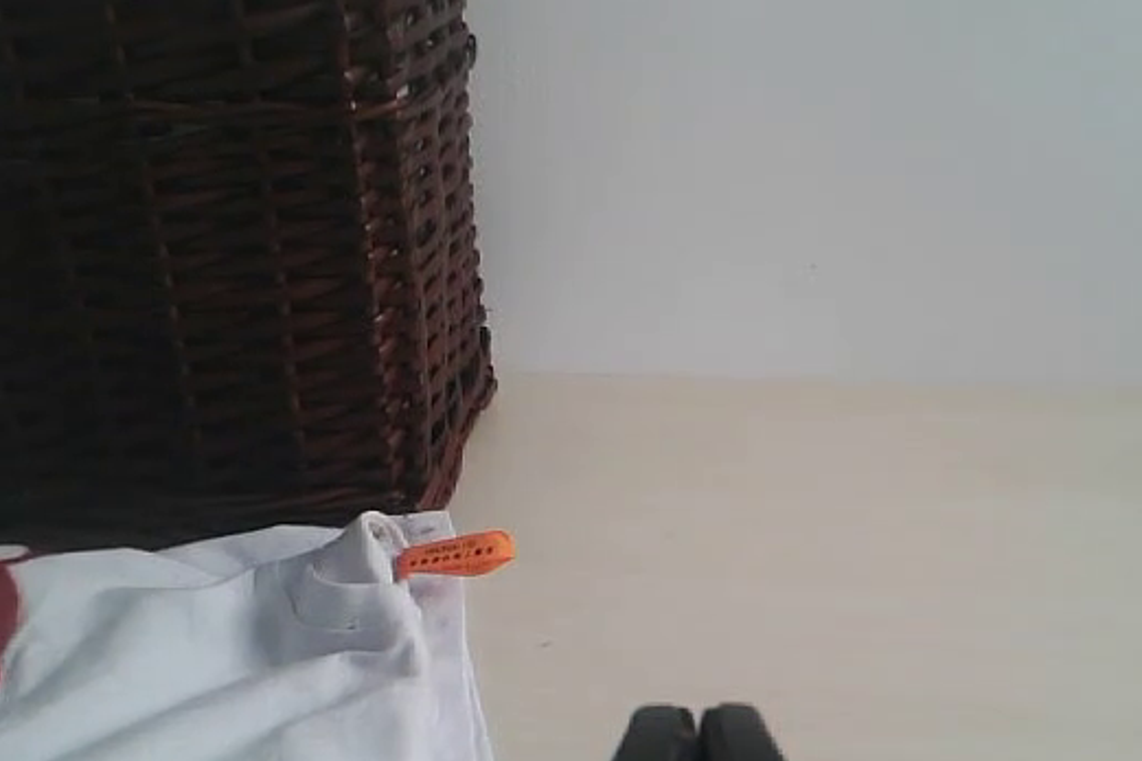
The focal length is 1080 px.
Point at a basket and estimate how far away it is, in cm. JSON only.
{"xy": [224, 244], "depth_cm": 43.7}
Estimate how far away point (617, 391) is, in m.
0.701
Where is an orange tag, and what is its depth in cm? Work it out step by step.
Pixel: (457, 555)
Endpoints: (394, 566), (513, 549)
Span in pixels = √((513 − 394)² + (566 − 549)²) = 120 px
True span ≈ 5.1 cm
Distance = focal length × true span / span in pixels = 1080 × 5.1 / 120 = 45.9 cm
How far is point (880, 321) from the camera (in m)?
0.702
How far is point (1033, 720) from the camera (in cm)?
42.7
